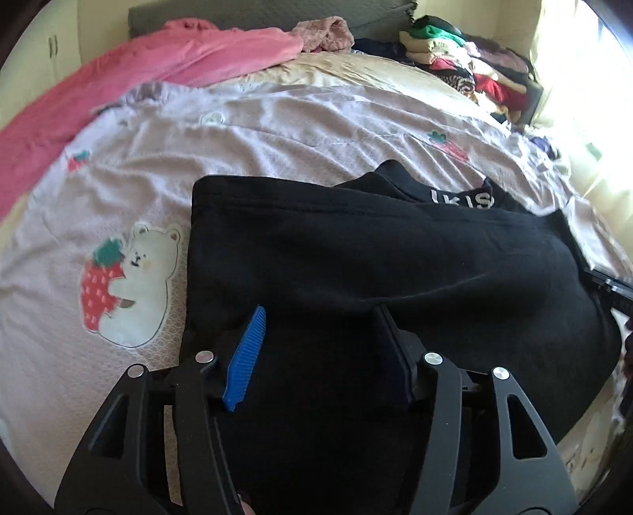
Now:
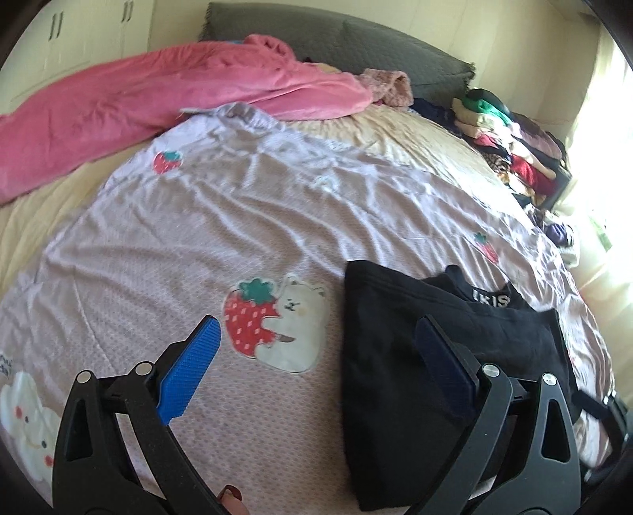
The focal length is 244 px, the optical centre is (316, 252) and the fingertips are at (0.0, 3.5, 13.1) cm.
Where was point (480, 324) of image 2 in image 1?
[447, 235]
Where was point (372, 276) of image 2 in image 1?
[219, 195]
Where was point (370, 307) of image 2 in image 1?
[214, 242]
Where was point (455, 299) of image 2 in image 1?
[392, 202]
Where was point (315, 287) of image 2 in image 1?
[167, 230]
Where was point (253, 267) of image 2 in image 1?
[110, 228]
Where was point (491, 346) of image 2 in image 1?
[472, 269]
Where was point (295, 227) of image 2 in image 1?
[164, 172]
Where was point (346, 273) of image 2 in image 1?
[193, 201]
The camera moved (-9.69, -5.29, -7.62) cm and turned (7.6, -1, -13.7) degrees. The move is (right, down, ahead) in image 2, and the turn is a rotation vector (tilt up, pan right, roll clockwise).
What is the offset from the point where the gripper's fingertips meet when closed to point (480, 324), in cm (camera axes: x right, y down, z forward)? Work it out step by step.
Match in image 1: (447, 235)
Lens distortion: too large to triangulate
Estimated depth: about 22.3 cm
Right of the camera: about 18.7 cm
Down from the camera: about 8.1 cm
Offset = (right, down, depth) - fingertips = (18.7, 8.1, 22.3) - (0.0, 3.5, 13.1) = (18.7, 4.6, 9.2) cm
Would closing now pinch that exact spot? no
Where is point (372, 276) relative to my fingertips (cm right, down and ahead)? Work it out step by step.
Match in image 1: (219, 195)
Lens distortion: small
With the camera's turn undone = (219, 195) rotated by (-7.6, 1, 13.7) degrees = (238, 208)
Disparity in x = 238 - 372 = -134 px
Pixels from centre = 238 - 316 = -78 px
Depth = (focal length * move right - pixels from centre * move ahead) / disparity = (244 * (-9.69) - (-78) * (-7.62)) / (-134) = (-2364.36 - 594.36) / (-134) = -2958.72 / (-134) = 22.1 cm
Right of the camera: about 5.2 cm
Down from the camera: about 2.1 cm
Offset = (right, down, depth) - fingertips = (5.2, 2.1, 22.1) - (0.0, 3.5, 13.1) = (5.2, -1.4, 9.0) cm
Would closing now pinch that exact spot? no
